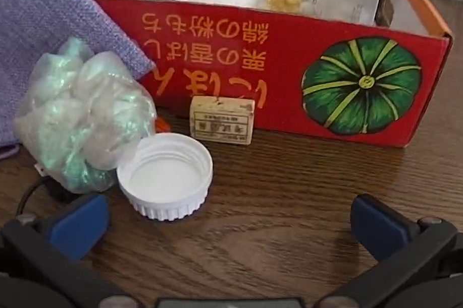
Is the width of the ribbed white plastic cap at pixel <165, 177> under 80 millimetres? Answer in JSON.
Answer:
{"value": true}
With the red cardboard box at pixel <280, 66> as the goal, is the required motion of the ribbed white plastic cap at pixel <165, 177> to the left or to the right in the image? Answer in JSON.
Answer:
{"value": "right"}
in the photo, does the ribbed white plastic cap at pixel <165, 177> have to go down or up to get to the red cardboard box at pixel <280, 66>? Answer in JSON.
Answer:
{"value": "up"}
